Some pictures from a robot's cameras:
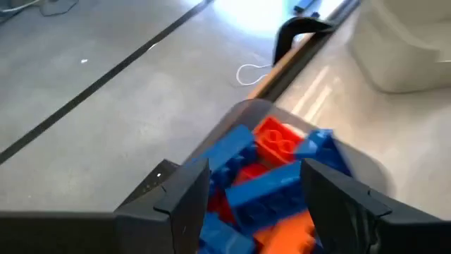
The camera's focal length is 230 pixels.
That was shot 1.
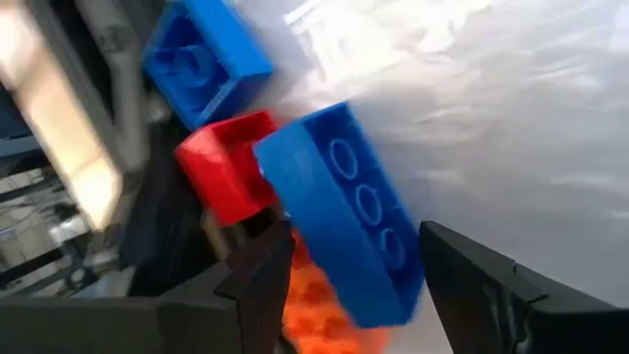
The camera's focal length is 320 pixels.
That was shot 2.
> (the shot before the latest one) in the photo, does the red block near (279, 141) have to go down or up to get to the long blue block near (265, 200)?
down
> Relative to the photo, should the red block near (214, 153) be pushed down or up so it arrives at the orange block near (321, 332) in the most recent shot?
down
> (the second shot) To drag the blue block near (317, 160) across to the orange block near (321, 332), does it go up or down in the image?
down
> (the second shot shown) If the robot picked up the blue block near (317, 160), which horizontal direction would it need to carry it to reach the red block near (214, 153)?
left
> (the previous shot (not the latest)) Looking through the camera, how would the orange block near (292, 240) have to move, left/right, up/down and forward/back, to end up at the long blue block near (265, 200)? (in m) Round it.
left 0.02 m, then up 0.03 m, then forward 0.00 m
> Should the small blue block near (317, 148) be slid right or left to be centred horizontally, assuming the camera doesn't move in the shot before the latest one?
left
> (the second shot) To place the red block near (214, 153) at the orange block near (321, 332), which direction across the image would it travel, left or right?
right
